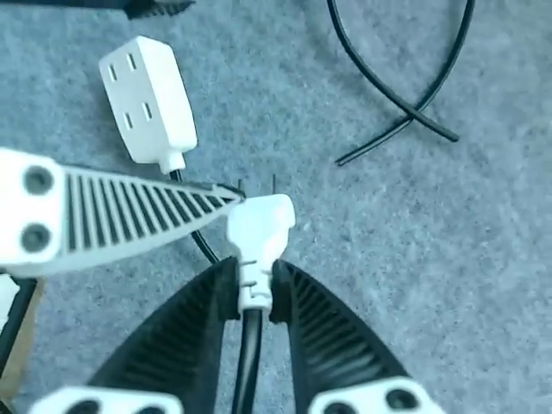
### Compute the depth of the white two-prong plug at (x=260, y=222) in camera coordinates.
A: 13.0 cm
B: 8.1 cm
A: 13.0 cm

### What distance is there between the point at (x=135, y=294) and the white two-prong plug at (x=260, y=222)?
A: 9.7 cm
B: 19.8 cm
A: 9.7 cm

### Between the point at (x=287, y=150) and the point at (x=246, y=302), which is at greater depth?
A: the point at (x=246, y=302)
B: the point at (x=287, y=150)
B: the point at (x=287, y=150)

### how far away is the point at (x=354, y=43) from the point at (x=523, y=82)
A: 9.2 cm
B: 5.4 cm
A: 9.2 cm

